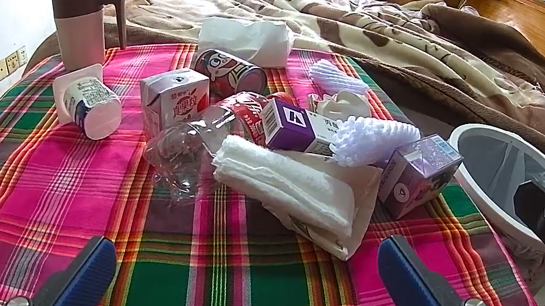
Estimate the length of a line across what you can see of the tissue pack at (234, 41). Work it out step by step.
Actual size ≈ 13.4 cm
Opposite edges: (198, 39), (292, 46)
Size in the image = sqrt((292 - 198)^2 + (46 - 39)^2) = 94 px
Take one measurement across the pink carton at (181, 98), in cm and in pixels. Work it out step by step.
Actual size ≈ 6.0 cm
Opposite edges: (141, 111), (208, 91)
Size in the image = sqrt((208 - 141)^2 + (111 - 91)^2) = 70 px
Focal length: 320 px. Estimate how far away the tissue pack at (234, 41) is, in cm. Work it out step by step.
Distance from the camera = focal length * actual size / size in the image = 320 * 13.4 / 94 = 45.6 cm
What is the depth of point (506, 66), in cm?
83.3
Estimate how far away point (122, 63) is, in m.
0.455
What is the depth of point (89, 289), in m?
0.082
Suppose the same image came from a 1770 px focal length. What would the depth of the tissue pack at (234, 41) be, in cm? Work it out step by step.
Distance from the camera = focal length * actual size / size in the image = 1770 * 13.4 / 94 = 252.3 cm
